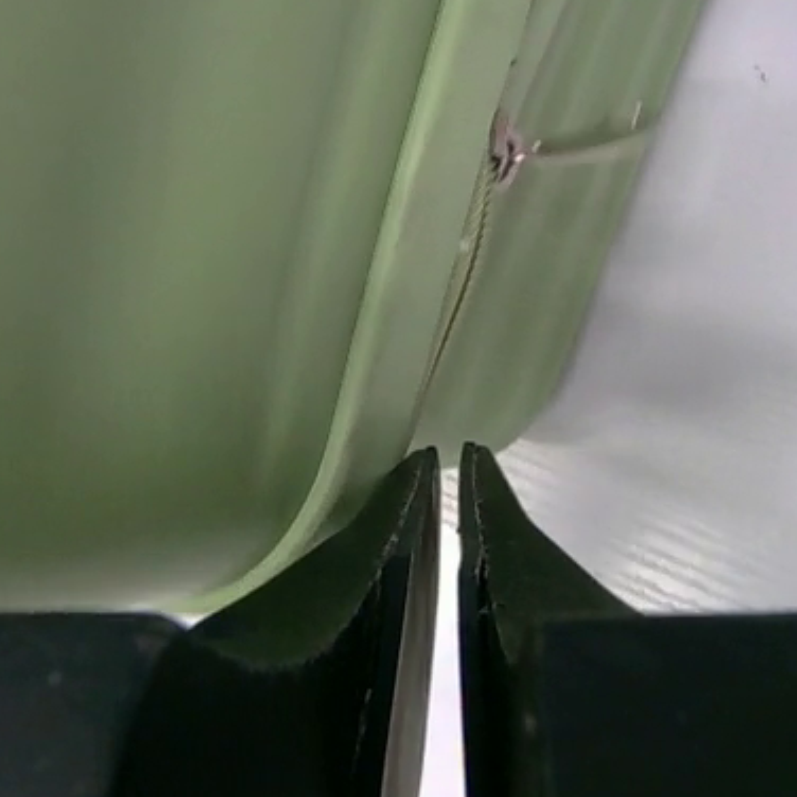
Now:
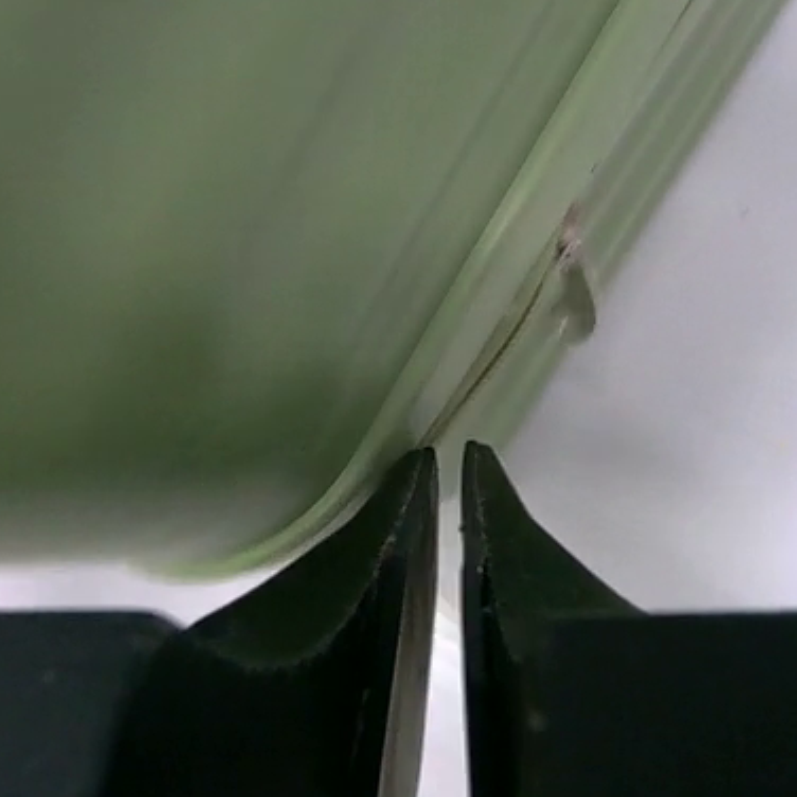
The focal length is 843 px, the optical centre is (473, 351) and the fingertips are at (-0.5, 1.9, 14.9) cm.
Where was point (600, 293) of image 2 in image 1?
[629, 191]
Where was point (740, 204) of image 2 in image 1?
[759, 68]
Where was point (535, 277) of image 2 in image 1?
[478, 199]
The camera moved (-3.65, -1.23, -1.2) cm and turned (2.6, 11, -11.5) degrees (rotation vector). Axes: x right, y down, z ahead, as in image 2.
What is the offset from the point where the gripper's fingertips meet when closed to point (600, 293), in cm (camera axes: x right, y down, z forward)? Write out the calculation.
Same point in image 1: (629, 191)
Lens distortion: small
Without the rotation = (629, 191) rotated by (-2.6, -11, 11.5) degrees = (490, 250)
Shift in x = 490 − 600 = -110 px
Pixels from centre = 490 − 473 = 17 px
Depth = (focal length × move right − pixels from centre × move ahead) / shift = (843 × (-3.65) − 17 × (-1.2)) / (-110) = (-3076.95 − (-20.4)) / (-110) = -3056.55 / (-110) = 27.8 cm
Right of the camera = (x − centre x) × depth / focal length = (600 − 473) × 27.8 / 843 = 4.2 cm
Down from the camera = (y − centre y) × depth / focal length = (293 − 351) × 27.8 / 843 = -1.9 cm
From the fingertips = (right, down, depth) − fingertips = (4.2, -1.9, 27.8) − (-0.5, 1.9, 14.9) = (4.7, -3.8, 12.9) cm
Between the fingers? no
